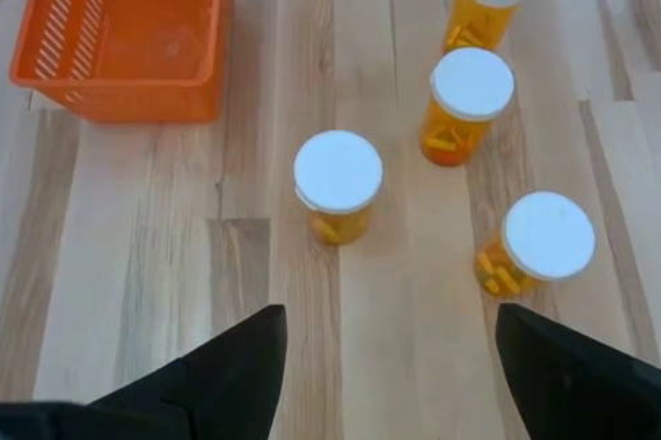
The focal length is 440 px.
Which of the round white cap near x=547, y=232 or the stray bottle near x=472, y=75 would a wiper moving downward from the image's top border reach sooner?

The stray bottle

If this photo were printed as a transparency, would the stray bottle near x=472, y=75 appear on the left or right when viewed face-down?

Left

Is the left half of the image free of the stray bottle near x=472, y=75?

Yes

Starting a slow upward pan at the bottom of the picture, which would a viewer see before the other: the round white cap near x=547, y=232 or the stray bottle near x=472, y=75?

The round white cap

